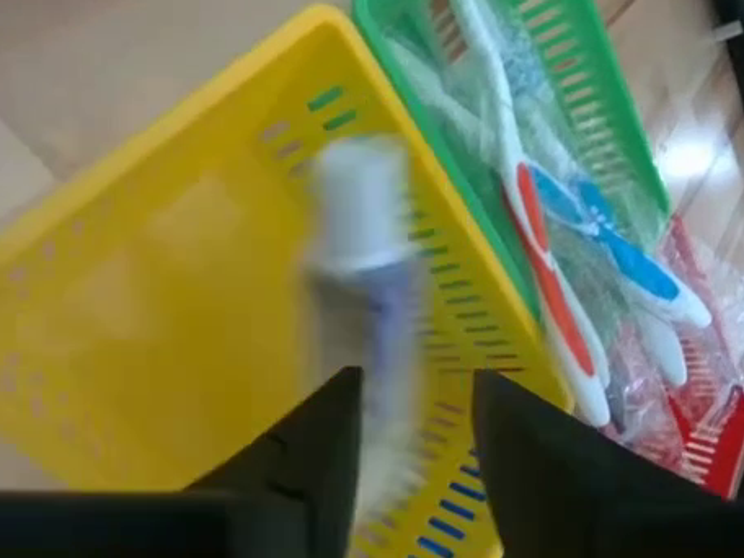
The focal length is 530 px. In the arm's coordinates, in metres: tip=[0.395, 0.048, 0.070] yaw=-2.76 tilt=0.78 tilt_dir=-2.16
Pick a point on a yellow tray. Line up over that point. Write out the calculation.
Yellow tray: pixel (105, 310)
Spot straight below the gripper: (253, 366)
Gap right in the image ≈ -0.044 m
Gap up in the image ≈ 0.018 m
Image right, in the arm's axes = (cos(yaw), sin(yaw)) = (cos(-2.76), sin(-2.76)) = (-0.928, -0.372)
Image up, in the arm's axes = (-sin(yaw), cos(yaw)) = (0.372, -0.928)
Move = gap right × image right + gap up × image up = -0.044 × (-0.928, -0.372) + 0.018 × (0.372, -0.928) = (0.048, 0.000) m
Goal = tip + move = (0.395, 0.048) + (0.048, 0.000) = (0.443, 0.048) m
Distance to move = √(0.048² + 0.000²) = 0.048 m
Lined up before the move (within 0.02 m)? 0.048 ≥ 0.02, so no
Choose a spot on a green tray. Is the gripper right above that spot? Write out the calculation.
Green tray: pixel (593, 98)
Spot straight below the gripper: (253, 366)
Gap right in the image ≈ 0.131 m
Gap up in the image ≈ 0.109 m
Image right, in the arm's axes = (cos(yaw), sin(yaw)) = (cos(-2.76), sin(-2.76)) = (-0.928, -0.372)
Image up, in the arm's axes = (-sin(yaw), cos(yaw)) = (0.372, -0.928)
Move = gap right × image right + gap up × image up = 0.131 × (-0.928, -0.372) + 0.109 × (0.372, -0.928) = (-0.081, -0.150) m
Goal = tip + move = (0.395, 0.048) + (-0.081, -0.150) = (0.314, -0.102) m
Distance to move = √((-0.081)² + (-0.150)²) = 0.170 m
Lined up (within 0.02 m)? 0.170 ≥ 0.02, so no
